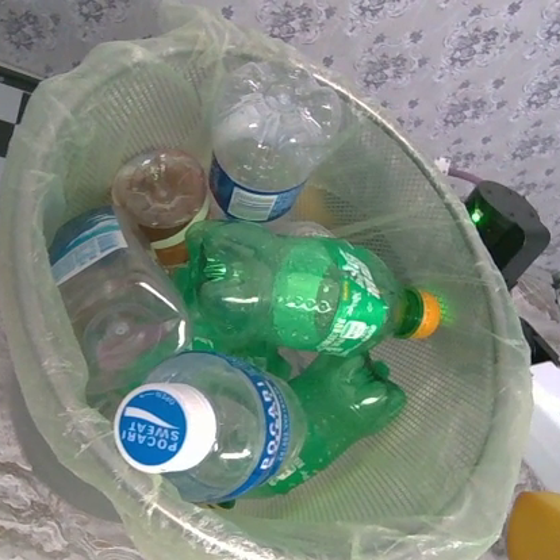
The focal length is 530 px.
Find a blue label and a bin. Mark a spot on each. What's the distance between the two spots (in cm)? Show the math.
Blue label: at (257, 202), depth ≈ 29.6 cm
Bin: at (499, 365), depth ≈ 28.5 cm
Gap in the image plane ≈ 15.9 cm
Depth gap = 29.6 - 28.5 = 1.1 cm
Total distance = √(gap in the image plane² + depth gap²) = √(15.9² + 1.1²) = 15.9 cm
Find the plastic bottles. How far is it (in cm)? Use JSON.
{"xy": [115, 305], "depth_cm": 20.8}
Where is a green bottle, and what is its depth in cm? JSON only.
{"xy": [314, 291], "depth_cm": 26.4}
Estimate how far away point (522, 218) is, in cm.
40.8
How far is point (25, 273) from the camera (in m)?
0.187
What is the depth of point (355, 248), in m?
0.287
